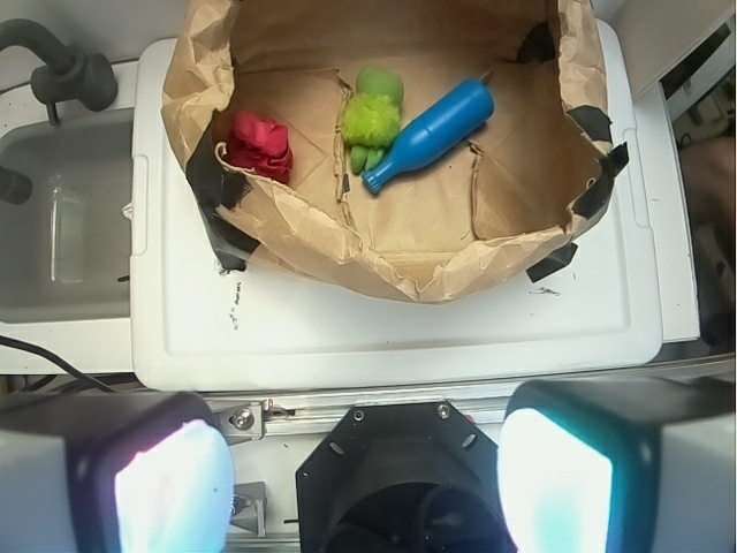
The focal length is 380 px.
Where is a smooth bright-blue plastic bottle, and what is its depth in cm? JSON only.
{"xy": [427, 134], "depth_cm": 27.0}
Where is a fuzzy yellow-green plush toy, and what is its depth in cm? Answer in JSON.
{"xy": [371, 115], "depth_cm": 26.6}
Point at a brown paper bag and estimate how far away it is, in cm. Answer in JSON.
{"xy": [347, 249], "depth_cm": 16.6}
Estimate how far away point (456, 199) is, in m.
0.290
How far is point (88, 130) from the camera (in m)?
0.337
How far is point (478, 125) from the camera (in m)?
0.277
